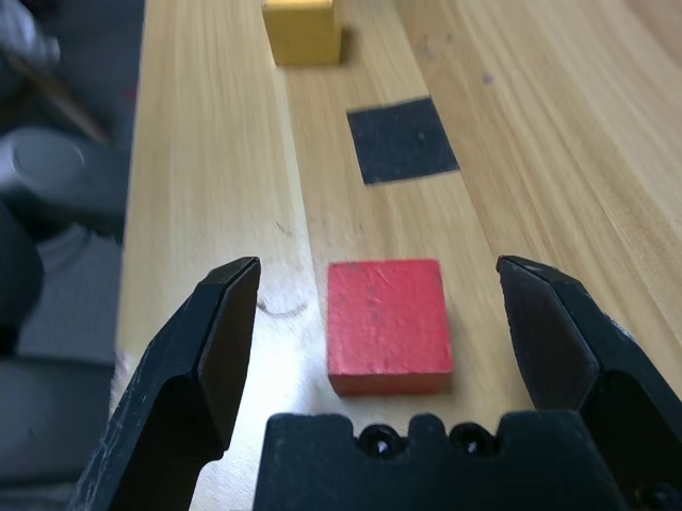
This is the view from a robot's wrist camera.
Out of point <167, 384> and point <177, 268>, closest to the camera is point <167, 384>.
The distance from the camera to point <266, 323> exceeds that to point <103, 488> by 4.6 inches.
When point <681, 216> and point <521, 295> are compared by camera distance, the farther is point <681, 216>.
Point <551, 247> lies at roughly 7.3 inches from the camera.
The distance from point <266, 323> to point <681, 216> is 7.5 inches.
